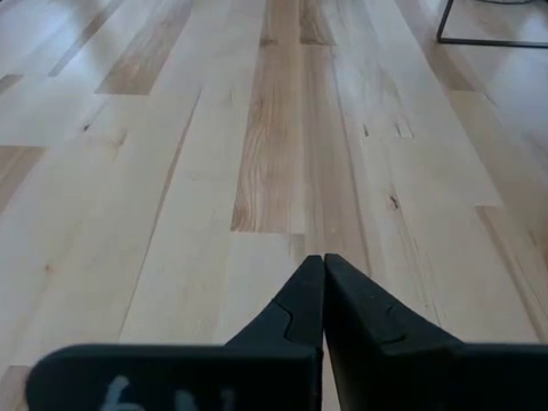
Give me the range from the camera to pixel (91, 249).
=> About 210 mm
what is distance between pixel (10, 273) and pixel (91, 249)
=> About 40 mm
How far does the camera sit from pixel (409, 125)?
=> About 297 mm
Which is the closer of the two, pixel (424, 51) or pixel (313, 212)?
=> Pixel (313, 212)
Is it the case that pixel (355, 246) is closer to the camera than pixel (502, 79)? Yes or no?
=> Yes
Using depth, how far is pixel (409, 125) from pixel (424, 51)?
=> About 149 mm
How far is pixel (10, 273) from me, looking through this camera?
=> About 199 mm
